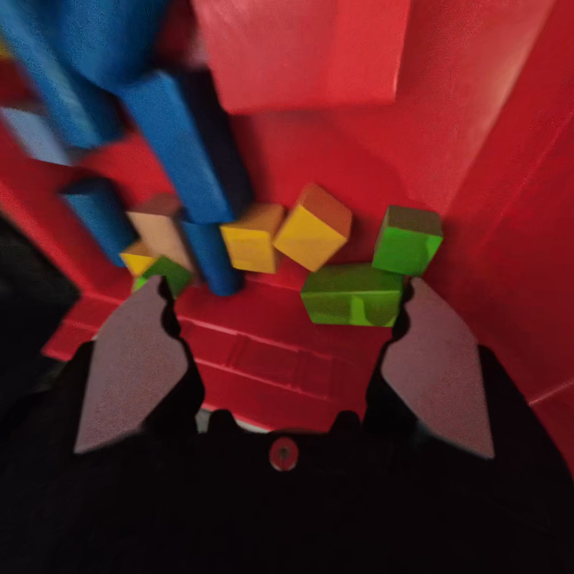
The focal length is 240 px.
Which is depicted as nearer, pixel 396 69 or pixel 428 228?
pixel 396 69

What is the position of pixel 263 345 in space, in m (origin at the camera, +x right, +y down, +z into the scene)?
(-0.017, 0.042, 0.173)

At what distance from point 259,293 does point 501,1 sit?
0.588 ft

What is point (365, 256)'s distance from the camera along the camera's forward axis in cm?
15.7

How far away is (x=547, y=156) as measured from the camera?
3.80 inches

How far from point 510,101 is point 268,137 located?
9.9 cm

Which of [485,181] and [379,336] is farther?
[379,336]

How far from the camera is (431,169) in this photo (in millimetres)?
113

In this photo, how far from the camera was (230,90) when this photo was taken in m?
0.086

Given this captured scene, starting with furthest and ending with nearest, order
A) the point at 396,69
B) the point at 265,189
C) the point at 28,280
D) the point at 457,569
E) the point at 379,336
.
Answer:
the point at 28,280, the point at 379,336, the point at 265,189, the point at 396,69, the point at 457,569

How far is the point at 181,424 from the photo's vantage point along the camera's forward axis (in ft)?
0.228

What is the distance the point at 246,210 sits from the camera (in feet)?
0.478

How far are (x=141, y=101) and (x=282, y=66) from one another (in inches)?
2.41

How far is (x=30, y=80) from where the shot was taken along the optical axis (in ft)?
0.353

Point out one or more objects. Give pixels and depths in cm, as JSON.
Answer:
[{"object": "green wooden block", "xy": [351, 295], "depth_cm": 13.9}]

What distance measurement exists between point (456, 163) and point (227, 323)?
0.545 feet

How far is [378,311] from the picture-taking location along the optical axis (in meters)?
0.142

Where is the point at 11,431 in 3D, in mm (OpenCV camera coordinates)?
(-412, 216, 361)
